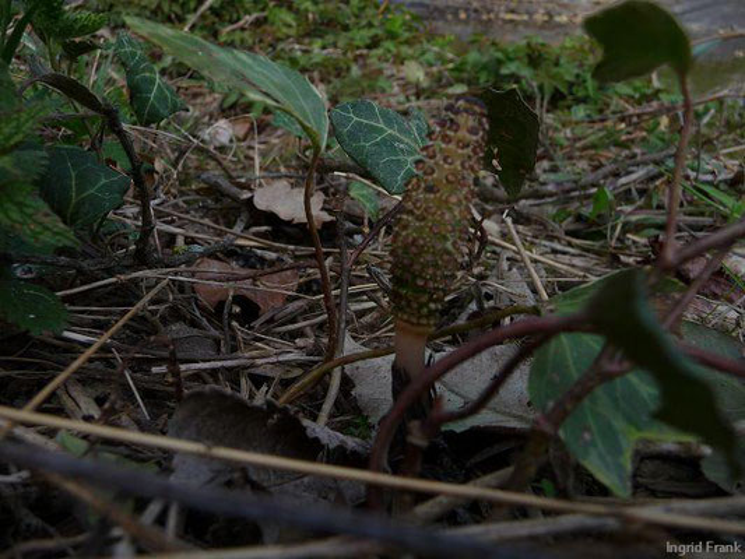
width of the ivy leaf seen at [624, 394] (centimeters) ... 3.9
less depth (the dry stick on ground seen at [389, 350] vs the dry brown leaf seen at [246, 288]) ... dry stick on ground
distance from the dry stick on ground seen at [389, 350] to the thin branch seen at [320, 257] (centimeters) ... 2.9
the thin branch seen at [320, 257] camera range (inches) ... 10.4
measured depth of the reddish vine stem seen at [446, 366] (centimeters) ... 21.1
